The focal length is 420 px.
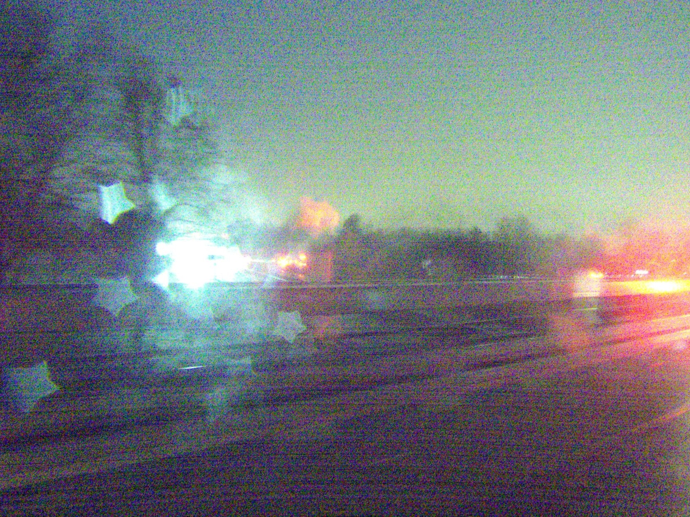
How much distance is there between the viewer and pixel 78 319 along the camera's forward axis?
7.24 feet

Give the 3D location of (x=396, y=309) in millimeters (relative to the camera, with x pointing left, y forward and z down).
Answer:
(-382, 3136, 361)

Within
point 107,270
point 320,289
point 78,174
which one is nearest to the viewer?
point 320,289

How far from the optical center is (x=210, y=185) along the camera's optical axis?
1905cm

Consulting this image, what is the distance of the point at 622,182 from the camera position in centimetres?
393

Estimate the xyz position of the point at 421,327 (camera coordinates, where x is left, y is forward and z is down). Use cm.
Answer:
(-60, 330, 52)

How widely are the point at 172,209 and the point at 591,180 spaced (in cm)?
1807

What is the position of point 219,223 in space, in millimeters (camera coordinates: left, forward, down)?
(6681, 22825, -1786)

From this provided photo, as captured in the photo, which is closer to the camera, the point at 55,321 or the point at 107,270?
the point at 55,321

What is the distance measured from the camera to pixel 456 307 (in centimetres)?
349

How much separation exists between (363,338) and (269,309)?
1.82 m

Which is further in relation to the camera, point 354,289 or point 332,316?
point 354,289

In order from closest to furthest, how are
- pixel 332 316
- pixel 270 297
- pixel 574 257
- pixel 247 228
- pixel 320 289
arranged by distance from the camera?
pixel 332 316 < pixel 270 297 < pixel 320 289 < pixel 574 257 < pixel 247 228

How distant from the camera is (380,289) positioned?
171 inches

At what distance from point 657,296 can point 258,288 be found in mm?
5367

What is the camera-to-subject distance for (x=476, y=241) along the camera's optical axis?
6166 cm

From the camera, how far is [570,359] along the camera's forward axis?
4187 millimetres

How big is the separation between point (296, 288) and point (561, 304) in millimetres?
2724

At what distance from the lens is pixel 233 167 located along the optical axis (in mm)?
23547

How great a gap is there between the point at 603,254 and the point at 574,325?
725mm

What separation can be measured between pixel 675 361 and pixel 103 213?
812 inches

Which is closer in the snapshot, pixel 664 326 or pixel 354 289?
pixel 354 289

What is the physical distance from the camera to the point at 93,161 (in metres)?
18.4
